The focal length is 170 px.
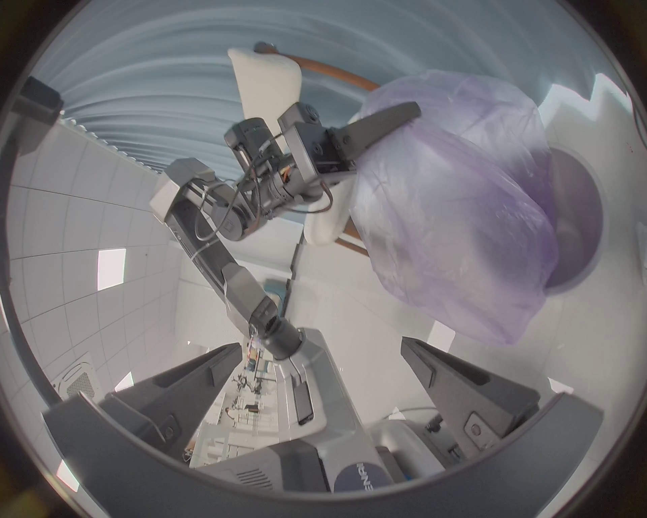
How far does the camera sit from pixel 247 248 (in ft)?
12.936

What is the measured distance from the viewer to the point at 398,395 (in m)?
0.484

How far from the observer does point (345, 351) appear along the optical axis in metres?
0.936

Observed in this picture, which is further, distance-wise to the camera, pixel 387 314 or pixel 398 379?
pixel 387 314

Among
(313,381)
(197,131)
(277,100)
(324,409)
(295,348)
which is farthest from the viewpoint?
(197,131)

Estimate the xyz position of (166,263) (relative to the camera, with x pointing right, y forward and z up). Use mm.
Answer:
(-3498, 3116, -83)

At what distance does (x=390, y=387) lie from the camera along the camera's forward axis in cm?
53.6

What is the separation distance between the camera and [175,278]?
349.8cm

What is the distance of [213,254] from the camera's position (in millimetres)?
310

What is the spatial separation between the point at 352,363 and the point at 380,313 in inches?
12.69

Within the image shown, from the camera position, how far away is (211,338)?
377.1 cm

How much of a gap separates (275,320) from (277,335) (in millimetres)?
33

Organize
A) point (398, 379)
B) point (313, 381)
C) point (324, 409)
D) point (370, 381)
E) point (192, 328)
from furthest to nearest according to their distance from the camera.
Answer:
point (192, 328) > point (370, 381) > point (398, 379) > point (313, 381) > point (324, 409)

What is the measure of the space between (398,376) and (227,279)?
630 millimetres

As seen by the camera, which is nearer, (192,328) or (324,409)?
(324,409)

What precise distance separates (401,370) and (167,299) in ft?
15.931

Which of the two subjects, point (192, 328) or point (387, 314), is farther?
point (192, 328)

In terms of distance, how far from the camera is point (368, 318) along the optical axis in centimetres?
84.2

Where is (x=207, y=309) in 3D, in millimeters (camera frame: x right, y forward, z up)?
(-2817, 3709, -1206)

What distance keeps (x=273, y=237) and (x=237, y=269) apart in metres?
3.832

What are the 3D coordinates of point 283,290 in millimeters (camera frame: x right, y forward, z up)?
(-882, 3922, -698)

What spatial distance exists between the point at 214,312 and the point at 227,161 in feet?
12.081

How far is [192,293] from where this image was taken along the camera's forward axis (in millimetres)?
3644
